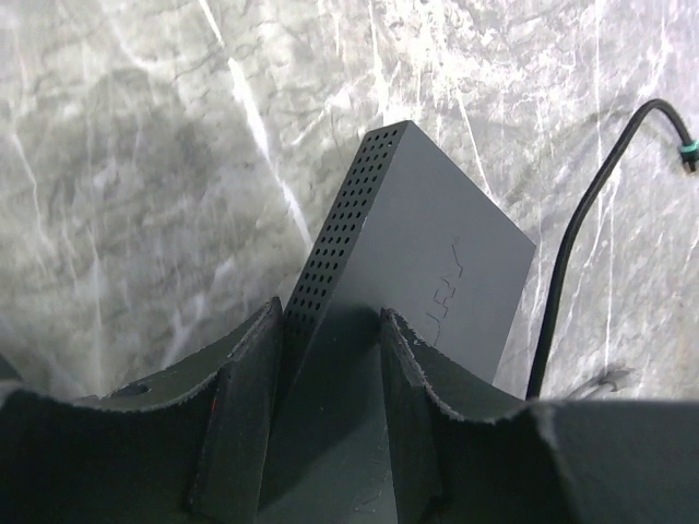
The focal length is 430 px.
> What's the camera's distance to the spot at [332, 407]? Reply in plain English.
The spot at [332, 407] is at a depth of 0.146 m.
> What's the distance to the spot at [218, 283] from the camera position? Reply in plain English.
The distance between the lens and the spot at [218, 283] is 0.143 m.
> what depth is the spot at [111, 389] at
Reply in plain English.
From the lens, the spot at [111, 389] is about 0.125 m away.
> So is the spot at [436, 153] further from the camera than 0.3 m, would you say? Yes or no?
No.
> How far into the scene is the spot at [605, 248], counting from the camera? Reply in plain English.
Relative to the camera, the spot at [605, 248] sits at a depth of 0.309 m.
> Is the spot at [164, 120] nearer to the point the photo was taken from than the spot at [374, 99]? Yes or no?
Yes.
